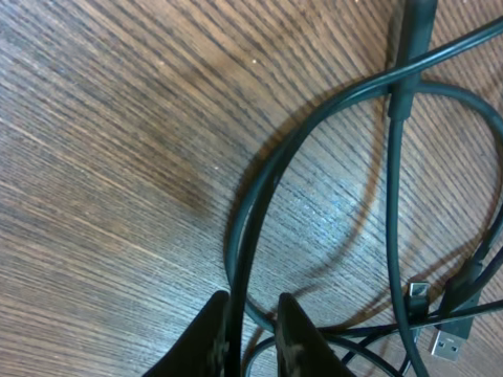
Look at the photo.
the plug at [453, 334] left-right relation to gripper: right
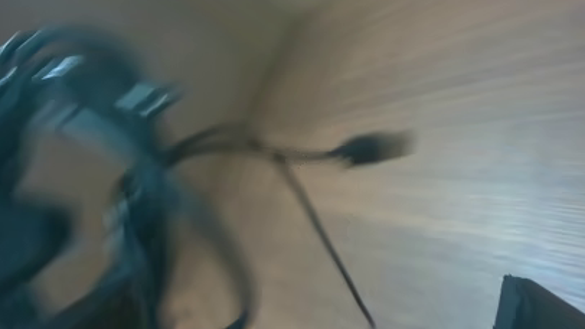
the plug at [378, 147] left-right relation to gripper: right
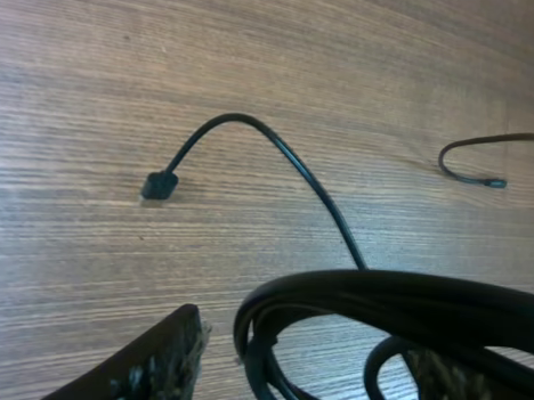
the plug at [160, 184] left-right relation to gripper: left
